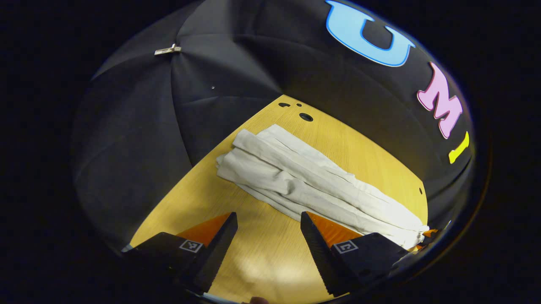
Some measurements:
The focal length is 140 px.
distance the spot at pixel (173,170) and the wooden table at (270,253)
Straight line: 59.7 centimeters.
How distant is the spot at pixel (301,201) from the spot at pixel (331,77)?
Approximately 47.0 centimeters.
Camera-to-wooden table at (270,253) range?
It's about 14.6 centimeters away.
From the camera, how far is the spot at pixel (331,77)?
Roughly 37.5 centimeters from the viewpoint.
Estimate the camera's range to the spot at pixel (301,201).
I'd say 22.0 centimeters.
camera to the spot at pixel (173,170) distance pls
The spot at pixel (173,170) sits about 52.2 centimeters away.
